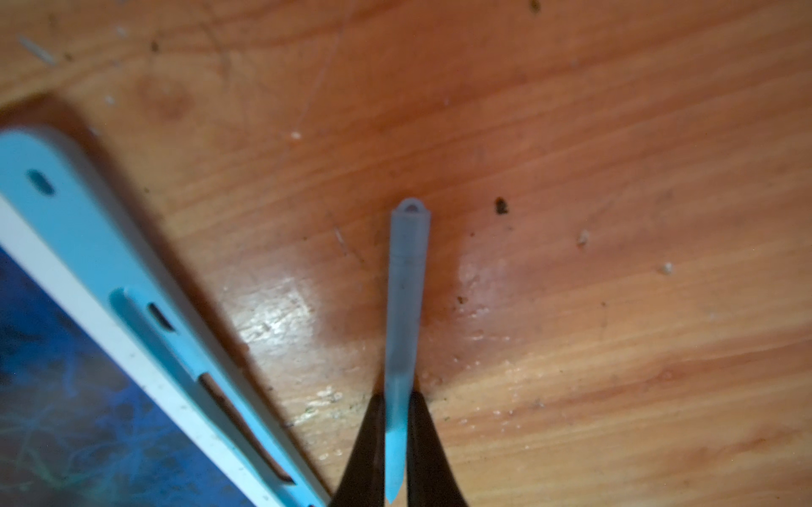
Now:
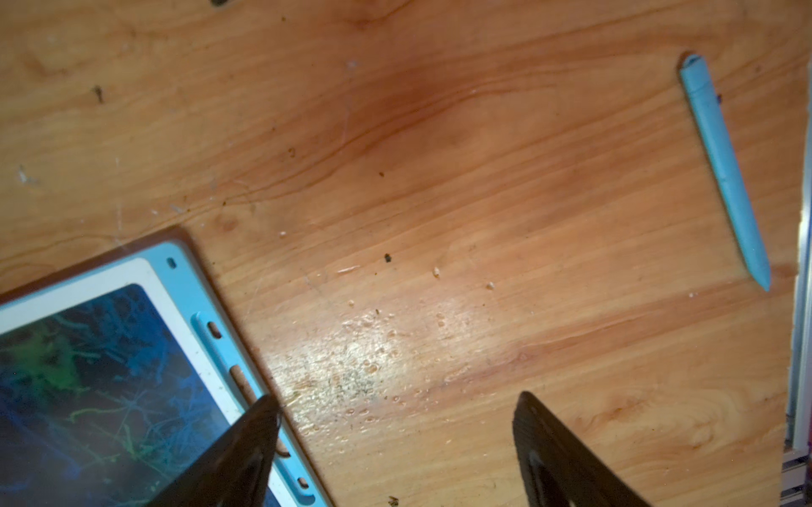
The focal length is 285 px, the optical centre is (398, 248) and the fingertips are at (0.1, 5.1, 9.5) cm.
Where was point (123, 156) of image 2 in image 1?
out of view
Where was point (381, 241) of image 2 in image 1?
[498, 169]
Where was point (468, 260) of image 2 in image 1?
[646, 220]
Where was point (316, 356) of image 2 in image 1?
[349, 363]
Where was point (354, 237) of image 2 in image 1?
[445, 156]
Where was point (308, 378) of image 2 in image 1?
[331, 390]
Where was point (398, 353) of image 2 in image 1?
[480, 363]
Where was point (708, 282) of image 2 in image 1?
out of view
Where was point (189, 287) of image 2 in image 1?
[96, 236]
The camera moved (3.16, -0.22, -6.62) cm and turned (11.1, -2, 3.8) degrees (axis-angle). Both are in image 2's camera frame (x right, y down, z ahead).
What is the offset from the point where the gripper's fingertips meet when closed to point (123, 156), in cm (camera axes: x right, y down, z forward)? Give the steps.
In image 1: out of view, so can't triangulate
Depth by eye: about 11.6 cm
Right of the camera: about -11.2 cm
Down from the camera: about -3.5 cm
From the fingertips = (right, down, depth) - fingertips = (-11.2, -3.5, 11.6) - (0.1, 5.1, 9.5) = (-11.3, -8.6, 2.1) cm
If I closed now, would that point be between the fingertips? no
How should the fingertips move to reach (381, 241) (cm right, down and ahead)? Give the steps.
In image 1: (498, 169)
Lens distortion: small
Without the rotation = (498, 169) rotated by (-11.1, 2, -3.8) degrees = (502, 219)
Shift in x = 502 - 381 = 121 px
Pixels from centre = 502 - 398 = 104 px
Depth = (focal length * move right - pixels from centre * move ahead) / shift = (285 * 3.16 - 104 * (-6.62)) / 121 = (900.6 - (-688.48)) / 121 = 1589.08 / 121 = 13.1 cm
Right of the camera = (x - centre x) * depth / focal length = (381 - 398) * 13.1 / 285 = -0.8 cm
Down from the camera = (y - centre y) * depth / focal length = (241 - 248) * 13.1 / 285 = -0.3 cm
From the fingertips = (right, down, depth) - fingertips = (-0.8, -0.3, 13.1) - (0.1, 5.1, 9.5) = (-0.9, -5.4, 3.6) cm
If I closed now, would that point be between the fingertips? no
